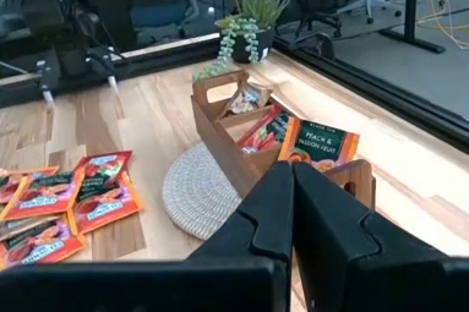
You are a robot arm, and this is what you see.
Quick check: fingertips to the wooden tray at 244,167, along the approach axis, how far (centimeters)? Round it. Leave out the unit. 20
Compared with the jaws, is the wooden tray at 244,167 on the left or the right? left
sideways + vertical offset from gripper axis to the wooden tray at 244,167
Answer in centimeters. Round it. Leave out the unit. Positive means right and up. -2, -11
